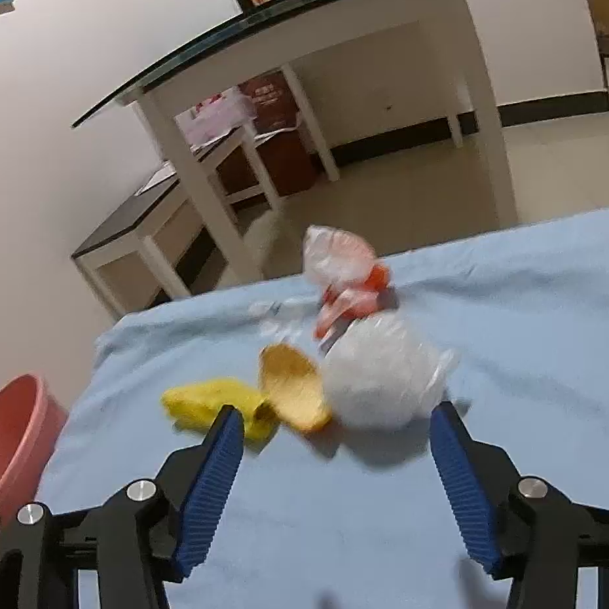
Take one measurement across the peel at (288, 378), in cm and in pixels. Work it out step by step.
Actual size ≈ 5.7 cm
Edges: (278, 343), (305, 434)
Size in the image = √((305 − 278)² + (434 − 343)²) = 95 px
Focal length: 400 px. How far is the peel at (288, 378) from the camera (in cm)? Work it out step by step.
Distance from the camera = focal length × actual size / size in the image = 400 × 5.7 / 95 = 24.0 cm
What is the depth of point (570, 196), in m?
1.11
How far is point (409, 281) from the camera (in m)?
0.28
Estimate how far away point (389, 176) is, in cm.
163.8
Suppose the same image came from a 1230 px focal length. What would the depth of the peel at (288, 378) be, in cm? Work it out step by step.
Distance from the camera = focal length × actual size / size in the image = 1230 × 5.7 / 95 = 73.8 cm
